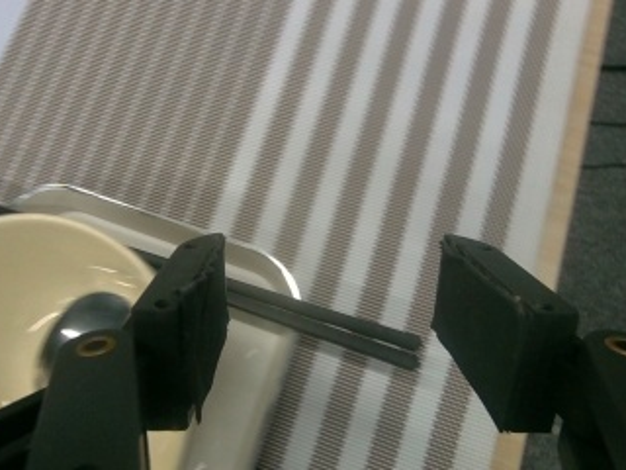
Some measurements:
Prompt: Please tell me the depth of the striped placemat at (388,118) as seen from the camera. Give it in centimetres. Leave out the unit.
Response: 21.6

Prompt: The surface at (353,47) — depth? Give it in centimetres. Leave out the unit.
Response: 22.6

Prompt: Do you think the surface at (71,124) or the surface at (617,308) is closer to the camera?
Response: surface at (71,124)

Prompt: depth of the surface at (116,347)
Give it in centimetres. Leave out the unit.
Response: 6.4

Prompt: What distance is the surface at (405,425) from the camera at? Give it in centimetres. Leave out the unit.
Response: 18.4

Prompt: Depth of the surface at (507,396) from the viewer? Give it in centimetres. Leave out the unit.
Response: 7.4

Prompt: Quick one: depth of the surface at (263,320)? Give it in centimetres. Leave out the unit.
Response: 19.2

